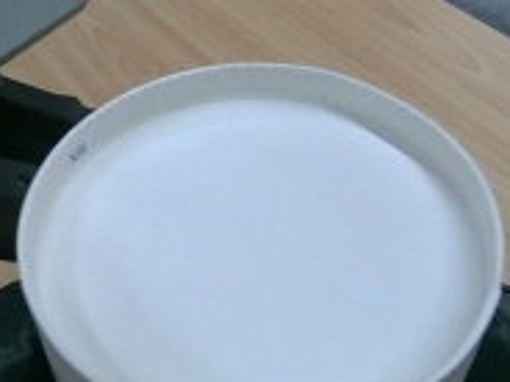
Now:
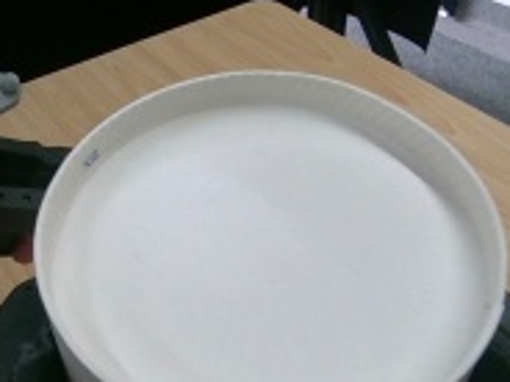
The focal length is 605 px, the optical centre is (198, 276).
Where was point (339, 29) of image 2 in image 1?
out of view
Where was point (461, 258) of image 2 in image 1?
moved
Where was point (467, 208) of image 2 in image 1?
moved
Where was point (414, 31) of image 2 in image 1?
out of view
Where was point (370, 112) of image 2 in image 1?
moved
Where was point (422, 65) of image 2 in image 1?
out of view
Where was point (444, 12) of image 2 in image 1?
out of view
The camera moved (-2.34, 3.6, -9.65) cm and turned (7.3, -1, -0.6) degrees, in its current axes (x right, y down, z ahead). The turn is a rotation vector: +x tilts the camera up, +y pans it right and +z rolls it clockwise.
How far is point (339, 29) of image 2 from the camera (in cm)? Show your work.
Match in image 1: out of view, so can't triangulate
Estimated depth: about 152.8 cm
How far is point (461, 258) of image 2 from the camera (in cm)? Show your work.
Match in image 1: it moved, so can't triangulate
Estimated depth: about 7.3 cm
